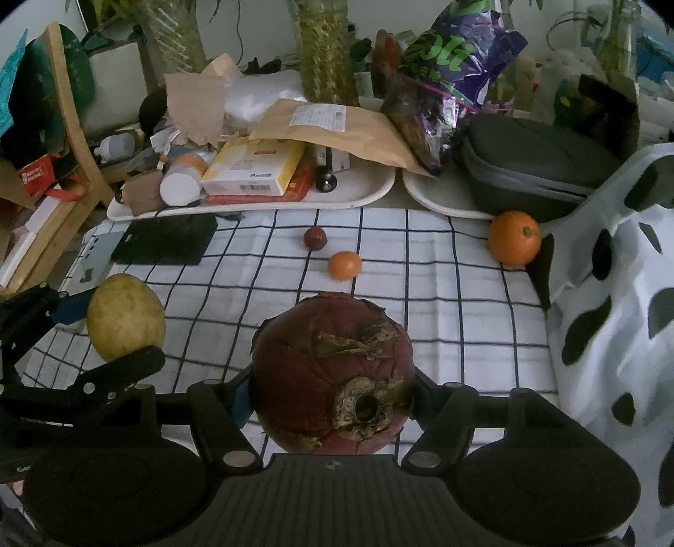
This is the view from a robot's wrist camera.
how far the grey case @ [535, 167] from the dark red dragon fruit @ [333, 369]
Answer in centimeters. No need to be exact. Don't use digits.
twenty-six centimetres
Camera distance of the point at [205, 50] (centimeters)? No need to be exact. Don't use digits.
seventy centimetres
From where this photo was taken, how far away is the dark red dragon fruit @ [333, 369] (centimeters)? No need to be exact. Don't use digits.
nine centimetres
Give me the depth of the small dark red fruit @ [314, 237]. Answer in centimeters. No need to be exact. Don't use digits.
twenty-nine centimetres
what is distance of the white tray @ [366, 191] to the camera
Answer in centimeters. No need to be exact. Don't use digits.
thirty-three centimetres
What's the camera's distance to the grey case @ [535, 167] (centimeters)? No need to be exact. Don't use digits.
twenty-two centimetres
